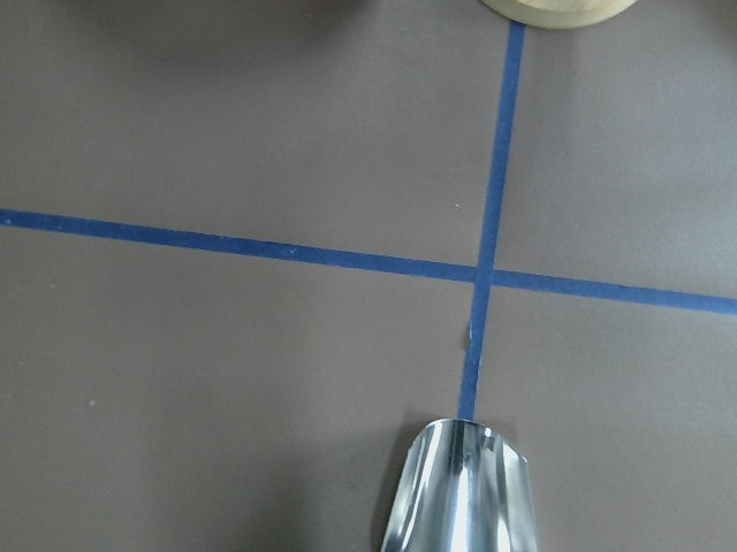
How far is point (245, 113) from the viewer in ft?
1.054

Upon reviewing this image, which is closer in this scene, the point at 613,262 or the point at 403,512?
the point at 403,512

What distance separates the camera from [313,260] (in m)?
0.323

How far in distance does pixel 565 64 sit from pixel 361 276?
183 millimetres

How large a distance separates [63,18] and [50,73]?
34 mm

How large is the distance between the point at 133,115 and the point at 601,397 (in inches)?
13.14

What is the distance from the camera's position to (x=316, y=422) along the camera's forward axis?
1.062 feet

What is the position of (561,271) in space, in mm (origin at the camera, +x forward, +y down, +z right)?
(329, -1, 118)

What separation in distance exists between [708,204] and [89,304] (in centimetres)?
38.5

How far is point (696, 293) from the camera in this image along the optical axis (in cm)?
33.3

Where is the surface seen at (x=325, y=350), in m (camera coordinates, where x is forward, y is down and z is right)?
(0.324, 0.046, -0.027)

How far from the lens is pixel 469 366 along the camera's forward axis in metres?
0.327

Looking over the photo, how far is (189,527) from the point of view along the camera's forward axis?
12.61 inches

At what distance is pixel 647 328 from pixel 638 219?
68 mm

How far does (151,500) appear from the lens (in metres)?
0.319

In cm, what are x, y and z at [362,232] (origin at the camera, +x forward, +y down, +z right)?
(32.4, -2.5, -0.5)

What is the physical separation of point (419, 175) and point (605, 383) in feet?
0.568

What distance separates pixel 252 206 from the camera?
32.2 cm

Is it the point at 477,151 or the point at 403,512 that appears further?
the point at 477,151

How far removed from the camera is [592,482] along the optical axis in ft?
1.085
